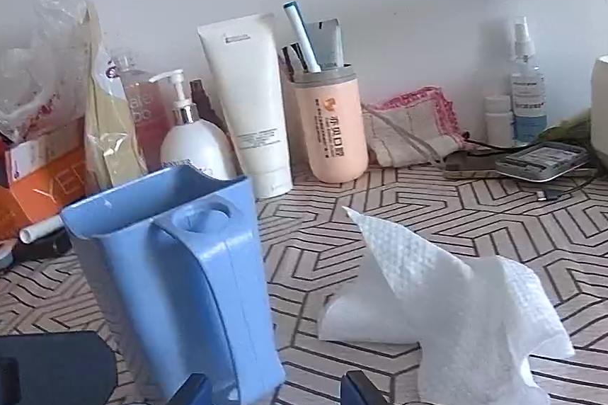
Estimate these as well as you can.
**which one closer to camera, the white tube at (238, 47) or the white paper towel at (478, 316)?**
The white paper towel

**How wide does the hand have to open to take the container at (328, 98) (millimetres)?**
60 mm

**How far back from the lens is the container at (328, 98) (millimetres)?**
481 mm

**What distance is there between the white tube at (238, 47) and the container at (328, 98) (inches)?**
4.0 in

